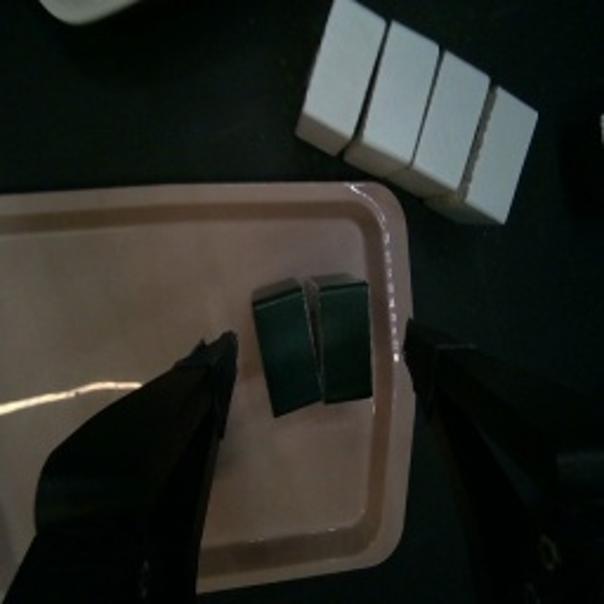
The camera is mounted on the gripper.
Need depth of the pink tray near (251,482) from the camera. Answer in a sentence.
Answer: The pink tray near (251,482) appears at a camera distance of 19.0 centimetres.
Distance of the surface at (399,532) from the lens? Answer in a sentence.
Answer: In camera coordinates, the surface at (399,532) has a depth of 19.6 centimetres.
The surface at (333,29) or the surface at (121,357), which one's closer? Answer in a sentence.
Answer: Between the surface at (121,357) and the surface at (333,29), the lens is nearest to the surface at (333,29).
